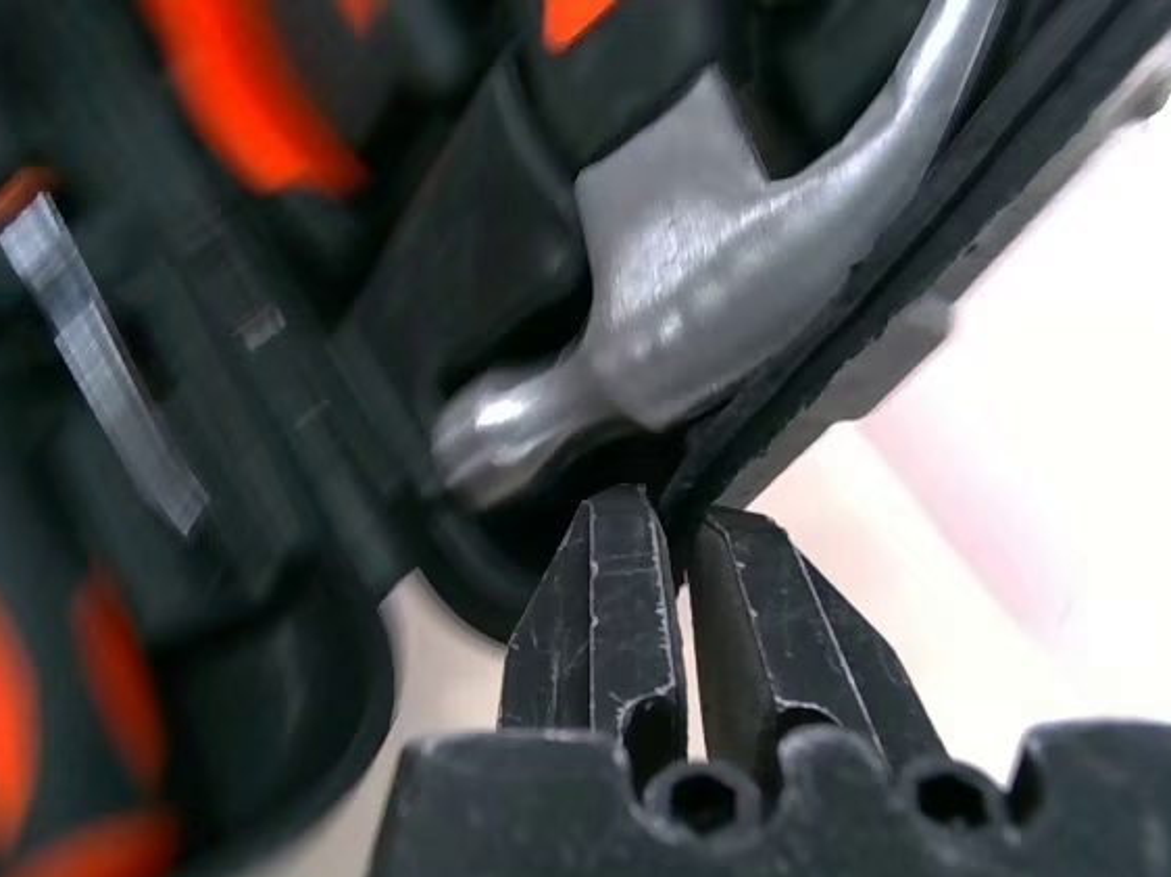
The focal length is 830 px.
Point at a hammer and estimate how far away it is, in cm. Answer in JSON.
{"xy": [746, 273], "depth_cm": 9.1}
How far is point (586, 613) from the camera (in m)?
0.073
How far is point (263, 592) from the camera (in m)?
0.126
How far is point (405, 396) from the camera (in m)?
0.126
